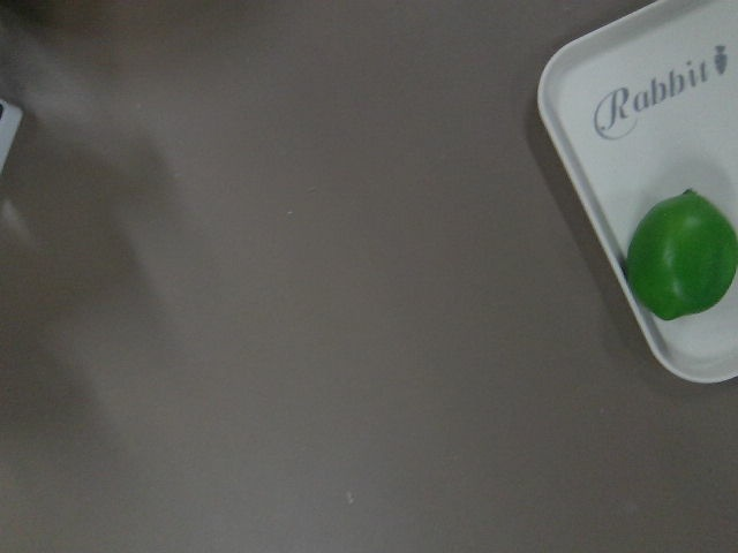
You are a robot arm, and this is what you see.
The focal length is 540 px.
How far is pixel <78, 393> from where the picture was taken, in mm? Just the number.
367
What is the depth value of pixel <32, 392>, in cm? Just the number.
37.0
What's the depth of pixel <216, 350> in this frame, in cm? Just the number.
35.6
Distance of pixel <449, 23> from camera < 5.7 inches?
No.
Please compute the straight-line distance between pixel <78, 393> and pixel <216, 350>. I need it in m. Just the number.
0.103
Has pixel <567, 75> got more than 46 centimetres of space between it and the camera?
No.
